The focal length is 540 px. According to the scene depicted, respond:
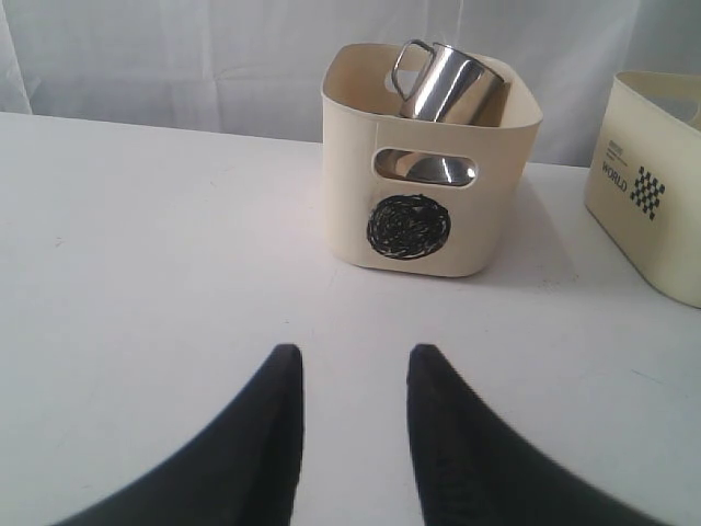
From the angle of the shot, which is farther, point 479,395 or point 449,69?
point 449,69

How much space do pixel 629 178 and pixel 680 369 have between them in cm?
19.5

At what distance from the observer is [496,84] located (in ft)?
1.746

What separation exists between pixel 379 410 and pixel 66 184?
1.362 ft

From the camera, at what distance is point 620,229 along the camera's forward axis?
53.4cm

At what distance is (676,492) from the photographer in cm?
31.1

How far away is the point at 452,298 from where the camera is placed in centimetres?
45.0

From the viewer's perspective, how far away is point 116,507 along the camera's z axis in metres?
0.062

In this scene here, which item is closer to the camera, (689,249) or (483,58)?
(689,249)

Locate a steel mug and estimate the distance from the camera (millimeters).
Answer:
(443,82), 531 millimeters

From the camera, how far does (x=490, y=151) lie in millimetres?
395

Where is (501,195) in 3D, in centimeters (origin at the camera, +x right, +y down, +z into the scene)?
(12.0, -3.4, 42.7)

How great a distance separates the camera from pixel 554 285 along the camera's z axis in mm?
481

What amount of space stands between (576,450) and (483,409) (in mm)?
288

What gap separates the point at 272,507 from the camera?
0.081 metres

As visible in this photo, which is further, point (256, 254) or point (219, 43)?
point (219, 43)

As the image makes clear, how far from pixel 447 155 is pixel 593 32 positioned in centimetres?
42.4

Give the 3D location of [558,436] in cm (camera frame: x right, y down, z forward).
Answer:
(13.0, 12.3, 33.8)

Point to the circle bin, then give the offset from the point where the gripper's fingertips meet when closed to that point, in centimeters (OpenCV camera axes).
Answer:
(351, 164), offset (0.0, -8.9, 29.6)
